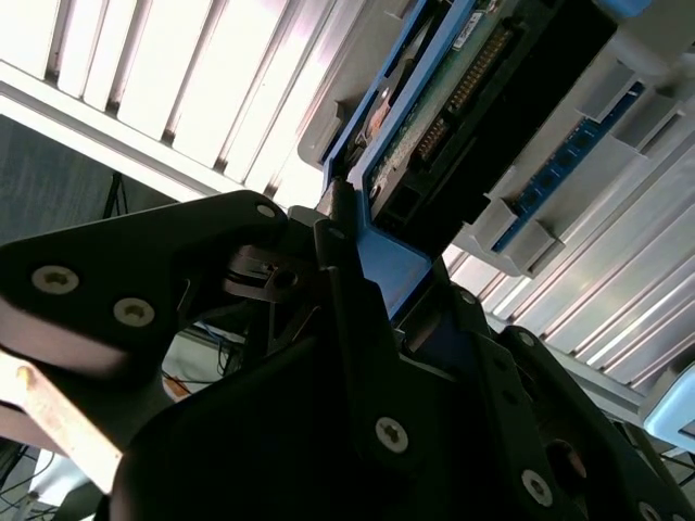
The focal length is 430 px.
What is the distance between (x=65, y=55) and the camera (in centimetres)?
27.5

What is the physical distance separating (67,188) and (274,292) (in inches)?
54.12

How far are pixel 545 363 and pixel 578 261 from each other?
0.27m

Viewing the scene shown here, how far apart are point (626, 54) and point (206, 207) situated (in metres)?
0.15

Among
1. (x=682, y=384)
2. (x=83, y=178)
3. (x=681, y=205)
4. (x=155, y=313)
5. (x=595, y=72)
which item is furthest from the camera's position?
(x=83, y=178)

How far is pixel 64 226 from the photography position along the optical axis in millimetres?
1292

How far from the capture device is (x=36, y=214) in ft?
4.17

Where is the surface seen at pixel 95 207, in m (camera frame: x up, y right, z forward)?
(0.145, -0.738, 1.255)

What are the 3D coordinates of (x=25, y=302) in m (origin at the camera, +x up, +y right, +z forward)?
(-0.007, -0.048, 0.063)

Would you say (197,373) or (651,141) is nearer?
(651,141)

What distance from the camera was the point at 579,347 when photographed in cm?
40.0

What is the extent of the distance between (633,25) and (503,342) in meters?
0.11

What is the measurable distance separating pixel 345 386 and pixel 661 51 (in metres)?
0.15

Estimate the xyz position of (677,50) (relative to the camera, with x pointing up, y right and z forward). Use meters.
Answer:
(0.068, 0.109, 0.140)

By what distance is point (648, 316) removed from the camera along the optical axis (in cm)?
37.8

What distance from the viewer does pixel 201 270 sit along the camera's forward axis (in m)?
0.10

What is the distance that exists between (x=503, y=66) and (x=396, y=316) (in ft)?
0.26

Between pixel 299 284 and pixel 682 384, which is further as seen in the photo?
pixel 682 384

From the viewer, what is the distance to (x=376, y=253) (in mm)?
130

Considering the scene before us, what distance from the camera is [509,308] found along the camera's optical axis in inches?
14.76

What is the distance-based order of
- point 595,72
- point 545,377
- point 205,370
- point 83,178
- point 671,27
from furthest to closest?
point 205,370
point 83,178
point 595,72
point 671,27
point 545,377

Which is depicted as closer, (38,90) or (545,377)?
(545,377)

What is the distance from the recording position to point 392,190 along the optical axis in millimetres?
124
